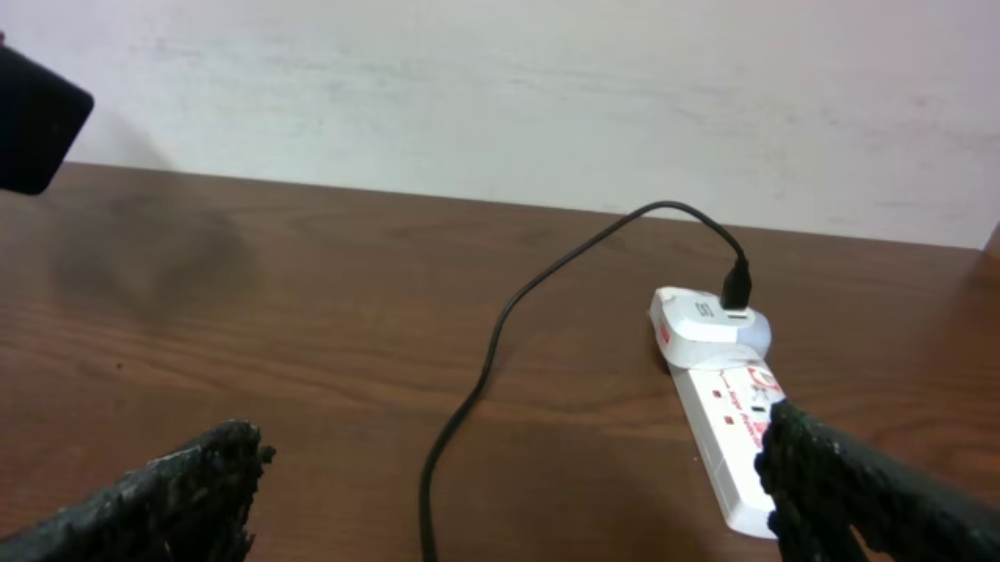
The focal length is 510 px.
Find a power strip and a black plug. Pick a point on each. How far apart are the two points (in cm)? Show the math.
Power strip: at (713, 341), depth: about 33.8 cm
Black plug: at (735, 302), depth: about 37.1 cm
Difference across the image: about 3.9 cm
Depth difference = 37.1 - 33.8 = 3.3 cm
Total distance = sqrt(difference across the image^2 + depth difference^2) = sqrt(3.9^2 + 3.3^2) = 5.1 cm
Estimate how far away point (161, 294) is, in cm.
41.1
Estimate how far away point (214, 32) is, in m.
0.540
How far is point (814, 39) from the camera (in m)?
0.519
